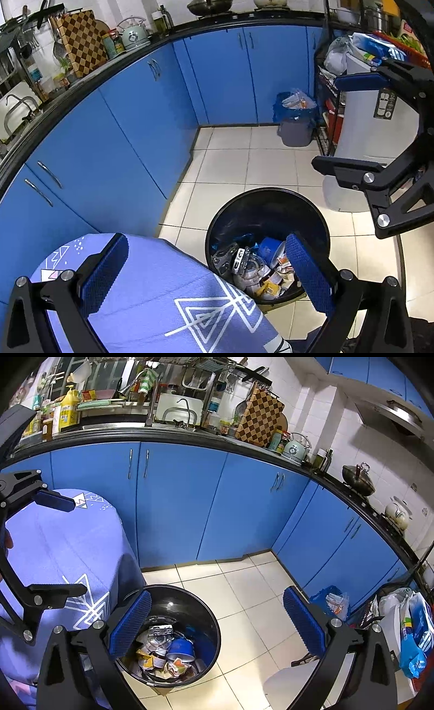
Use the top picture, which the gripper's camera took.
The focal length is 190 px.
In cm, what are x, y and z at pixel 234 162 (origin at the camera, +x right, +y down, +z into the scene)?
(11.1, -9.1, 120.5)

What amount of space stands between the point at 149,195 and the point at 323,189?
89.7cm

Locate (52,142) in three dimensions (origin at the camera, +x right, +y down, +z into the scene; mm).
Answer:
(-457, -102, 383)

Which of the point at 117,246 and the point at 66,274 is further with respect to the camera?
the point at 117,246

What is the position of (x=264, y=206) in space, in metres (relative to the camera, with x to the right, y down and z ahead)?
(0.106, 0.066, 0.412)

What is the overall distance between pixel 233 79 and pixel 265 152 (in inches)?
20.52

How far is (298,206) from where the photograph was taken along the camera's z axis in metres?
0.360

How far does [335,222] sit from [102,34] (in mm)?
1879

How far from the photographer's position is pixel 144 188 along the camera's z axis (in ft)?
2.751

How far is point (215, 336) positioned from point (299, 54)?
1279mm

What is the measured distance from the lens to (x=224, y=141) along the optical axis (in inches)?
53.62

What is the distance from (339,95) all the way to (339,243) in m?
0.652

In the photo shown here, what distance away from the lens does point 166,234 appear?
3.109 feet

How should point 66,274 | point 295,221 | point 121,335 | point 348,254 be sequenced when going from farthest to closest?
point 348,254 > point 295,221 > point 121,335 > point 66,274

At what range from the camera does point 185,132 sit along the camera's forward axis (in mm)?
1247

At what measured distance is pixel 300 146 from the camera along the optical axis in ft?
3.866

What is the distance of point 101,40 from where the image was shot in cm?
83.2

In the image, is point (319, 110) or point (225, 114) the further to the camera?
point (225, 114)

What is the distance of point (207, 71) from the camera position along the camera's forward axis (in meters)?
1.124

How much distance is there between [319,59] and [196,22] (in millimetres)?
1047

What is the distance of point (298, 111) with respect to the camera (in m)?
0.968

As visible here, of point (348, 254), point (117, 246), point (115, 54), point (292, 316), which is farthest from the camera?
point (115, 54)
